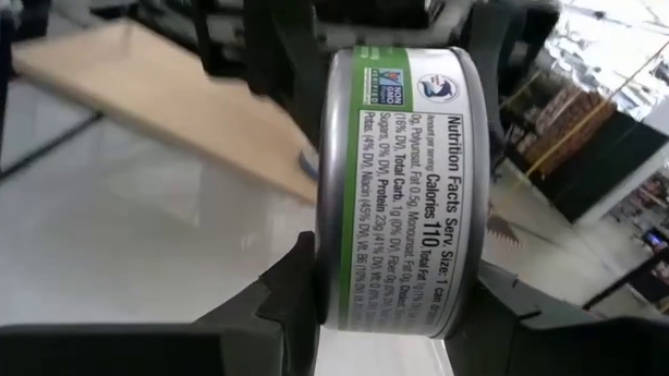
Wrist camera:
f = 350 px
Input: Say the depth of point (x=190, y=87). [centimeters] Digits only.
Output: 41.1
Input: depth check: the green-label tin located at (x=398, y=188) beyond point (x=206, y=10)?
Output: Nope
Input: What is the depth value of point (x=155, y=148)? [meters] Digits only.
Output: 0.556
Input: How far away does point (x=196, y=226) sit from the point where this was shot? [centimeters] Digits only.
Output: 47.3
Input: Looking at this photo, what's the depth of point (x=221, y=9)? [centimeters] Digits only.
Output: 16.3
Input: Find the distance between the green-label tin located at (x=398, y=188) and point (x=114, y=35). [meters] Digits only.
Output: 0.464
